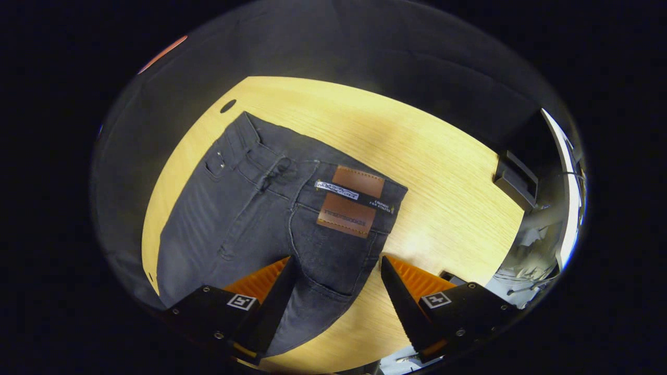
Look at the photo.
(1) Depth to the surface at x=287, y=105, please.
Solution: 0.261 m
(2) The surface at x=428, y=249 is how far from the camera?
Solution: 0.148 m
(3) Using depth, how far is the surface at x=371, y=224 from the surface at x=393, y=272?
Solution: 0.056 m
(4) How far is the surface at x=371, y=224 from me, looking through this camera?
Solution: 0.154 m
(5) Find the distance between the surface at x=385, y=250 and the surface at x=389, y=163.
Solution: 0.112 m
